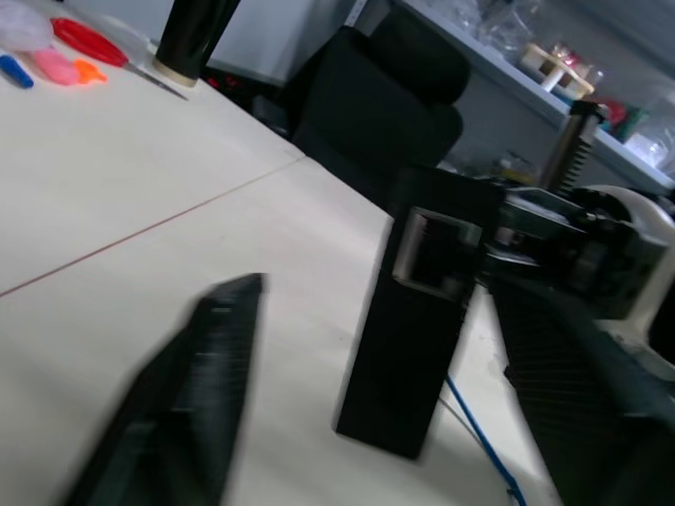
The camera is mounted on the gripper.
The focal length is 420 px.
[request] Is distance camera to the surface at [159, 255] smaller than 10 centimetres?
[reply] No.
